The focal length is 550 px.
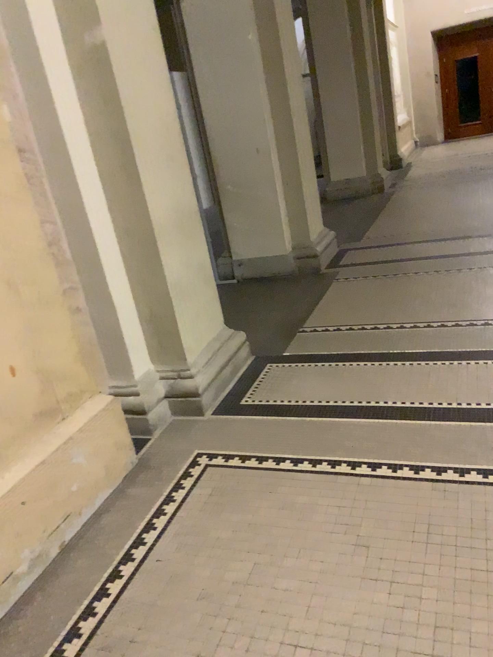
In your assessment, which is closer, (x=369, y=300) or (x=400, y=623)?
(x=400, y=623)

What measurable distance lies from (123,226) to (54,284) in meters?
0.65

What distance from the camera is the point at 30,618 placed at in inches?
69.5

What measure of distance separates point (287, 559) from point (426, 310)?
2.30 meters

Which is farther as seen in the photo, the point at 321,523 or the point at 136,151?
the point at 136,151

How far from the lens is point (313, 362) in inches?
127

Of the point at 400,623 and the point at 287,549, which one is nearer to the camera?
the point at 400,623

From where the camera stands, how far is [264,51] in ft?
15.1

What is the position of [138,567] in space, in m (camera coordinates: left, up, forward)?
(0.37, -0.85, 1.88)

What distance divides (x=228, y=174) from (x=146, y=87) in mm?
2448

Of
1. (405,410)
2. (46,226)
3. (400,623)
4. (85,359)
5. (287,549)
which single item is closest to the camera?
(400,623)

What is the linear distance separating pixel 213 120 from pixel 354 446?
351cm

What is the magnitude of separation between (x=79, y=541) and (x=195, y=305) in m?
1.38

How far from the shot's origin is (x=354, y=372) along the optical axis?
2.99m

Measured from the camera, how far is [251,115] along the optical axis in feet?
15.5

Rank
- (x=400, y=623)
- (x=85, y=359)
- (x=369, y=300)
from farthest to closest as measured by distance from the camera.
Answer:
(x=369, y=300) > (x=85, y=359) > (x=400, y=623)

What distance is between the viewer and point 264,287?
4.98 metres

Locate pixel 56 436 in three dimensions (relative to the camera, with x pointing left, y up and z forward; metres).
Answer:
(0.72, -0.44, 2.09)

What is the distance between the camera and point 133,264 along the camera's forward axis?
9.04 ft

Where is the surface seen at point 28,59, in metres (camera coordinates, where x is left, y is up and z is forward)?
(0.95, 1.14, 2.38)

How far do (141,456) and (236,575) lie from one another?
94 cm

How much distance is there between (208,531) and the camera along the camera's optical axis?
6.57 feet

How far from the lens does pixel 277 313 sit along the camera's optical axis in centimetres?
422
